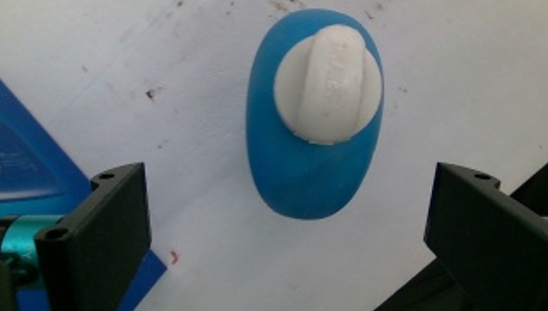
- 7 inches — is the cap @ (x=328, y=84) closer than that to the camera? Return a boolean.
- True
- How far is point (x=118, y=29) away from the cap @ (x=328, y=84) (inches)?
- As the crow flies, point (x=118, y=29) to the cap @ (x=328, y=84) is 10.0 inches.
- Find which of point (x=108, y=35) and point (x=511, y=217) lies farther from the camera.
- In terms of distance to the camera, between point (x=108, y=35) and point (x=511, y=217) the larger belongs to point (x=108, y=35).
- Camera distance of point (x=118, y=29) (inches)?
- Point (x=118, y=29) is at a depth of 11.8 inches.
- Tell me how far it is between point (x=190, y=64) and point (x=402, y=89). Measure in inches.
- The real-world distance between point (x=190, y=64) and point (x=402, y=89) is approximately 6.8 inches.
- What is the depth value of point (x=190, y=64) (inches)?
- From the viewpoint of this photo, point (x=190, y=64) is 11.9 inches away.
